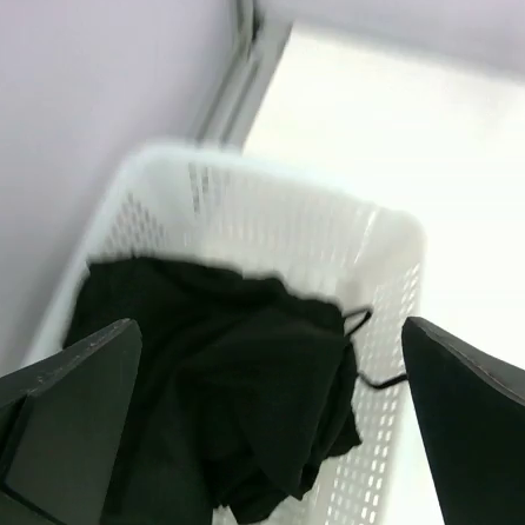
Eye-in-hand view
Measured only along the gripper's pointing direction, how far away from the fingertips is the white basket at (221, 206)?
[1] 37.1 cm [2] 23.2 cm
2
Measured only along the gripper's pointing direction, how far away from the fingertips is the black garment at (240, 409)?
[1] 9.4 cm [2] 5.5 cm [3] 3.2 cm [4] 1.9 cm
3
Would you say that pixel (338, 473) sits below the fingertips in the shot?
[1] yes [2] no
1
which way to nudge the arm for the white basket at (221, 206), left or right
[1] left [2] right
1
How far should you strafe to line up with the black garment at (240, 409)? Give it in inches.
left by 0.6 in
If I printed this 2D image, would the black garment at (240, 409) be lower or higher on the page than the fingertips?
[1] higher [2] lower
2
